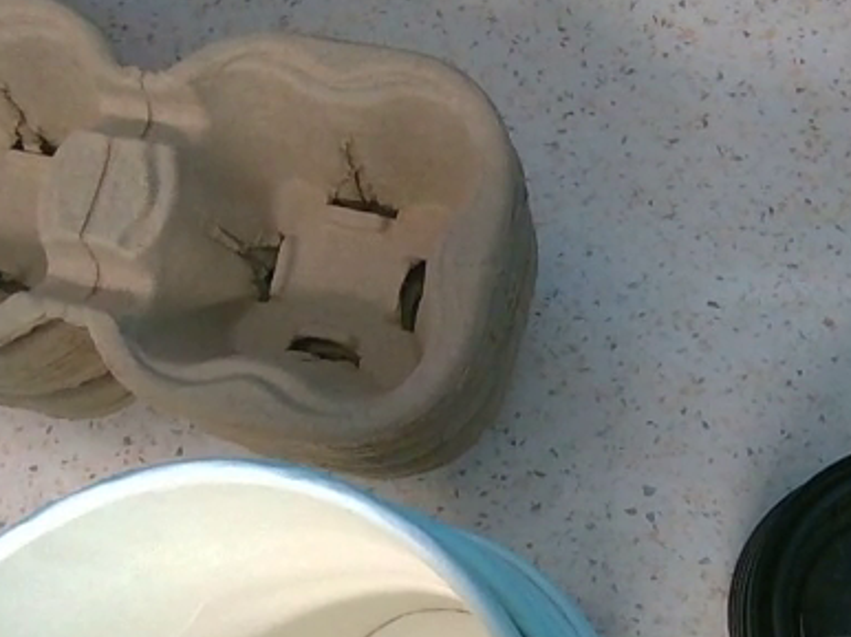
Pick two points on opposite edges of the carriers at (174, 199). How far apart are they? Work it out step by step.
Physical span: about 9.3 cm
Opposite edges: (141, 396), (199, 52)
Apparent span = sqrt((199 - 141)^2 + (396 - 52)^2) = 349 px
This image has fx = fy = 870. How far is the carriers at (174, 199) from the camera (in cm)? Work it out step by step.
Depth = focal length * physical span / apparent span = 870 * 9.3 / 349 = 23.2 cm
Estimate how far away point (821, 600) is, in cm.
22.8
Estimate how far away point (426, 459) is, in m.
0.24
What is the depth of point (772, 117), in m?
0.32
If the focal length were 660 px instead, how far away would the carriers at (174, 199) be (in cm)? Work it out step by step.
Depth = focal length * physical span / apparent span = 660 * 9.3 / 349 = 17.6 cm
